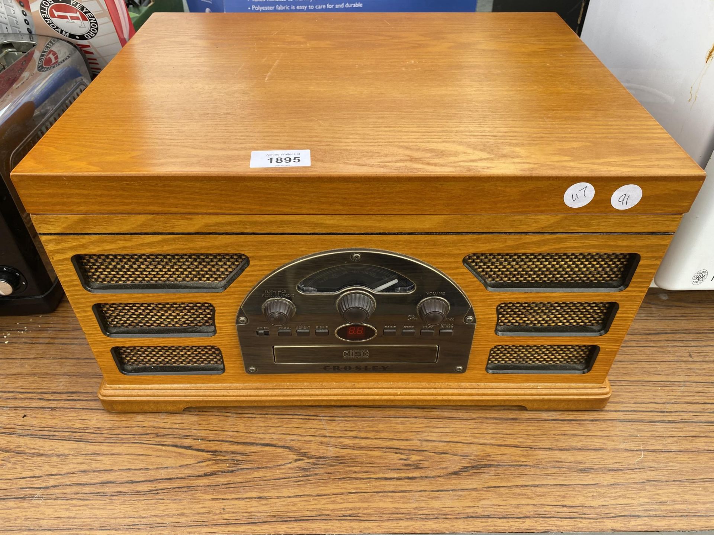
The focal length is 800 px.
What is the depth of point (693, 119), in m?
0.689
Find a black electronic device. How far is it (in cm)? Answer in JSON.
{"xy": [356, 317], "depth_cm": 62.0}
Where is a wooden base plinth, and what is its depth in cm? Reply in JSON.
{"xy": [356, 394], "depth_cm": 69.1}
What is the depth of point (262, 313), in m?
0.635
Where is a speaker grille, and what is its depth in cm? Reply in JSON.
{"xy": [158, 272], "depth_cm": 62.4}
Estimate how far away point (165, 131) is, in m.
0.602
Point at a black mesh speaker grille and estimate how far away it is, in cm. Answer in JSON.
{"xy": [553, 271], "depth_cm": 62.6}
